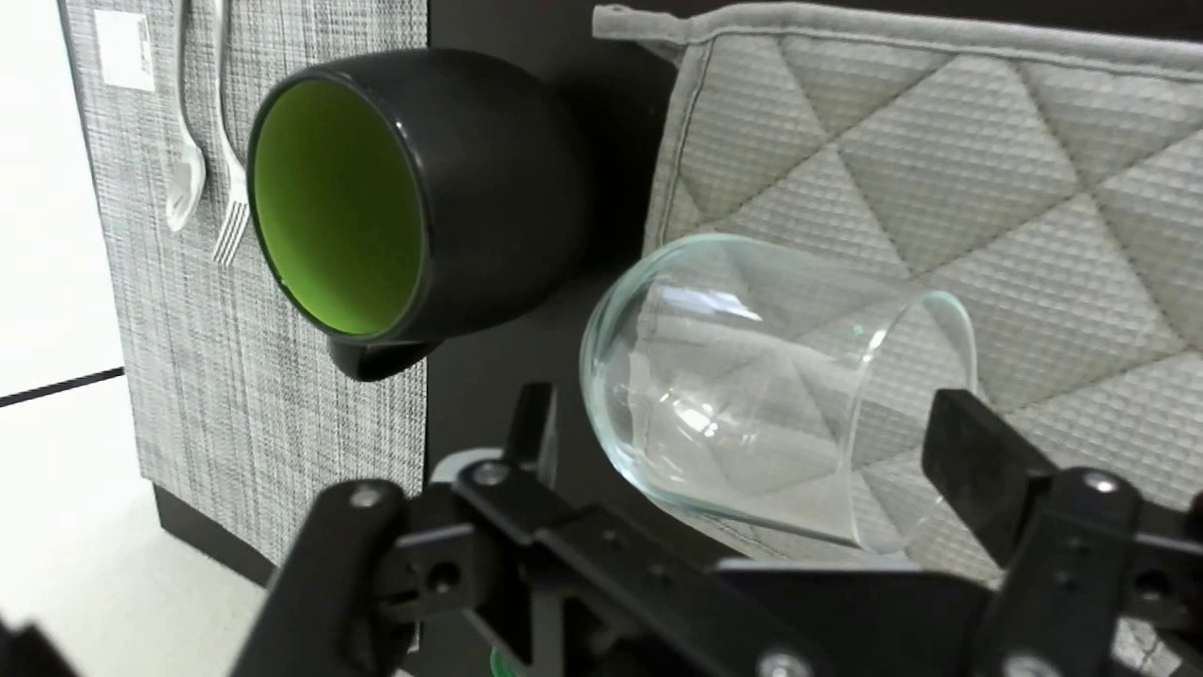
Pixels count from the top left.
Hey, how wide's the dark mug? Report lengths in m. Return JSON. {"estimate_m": 0.120}
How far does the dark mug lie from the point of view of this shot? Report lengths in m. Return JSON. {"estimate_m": 0.223}
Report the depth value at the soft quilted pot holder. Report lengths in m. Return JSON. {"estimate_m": 0.208}
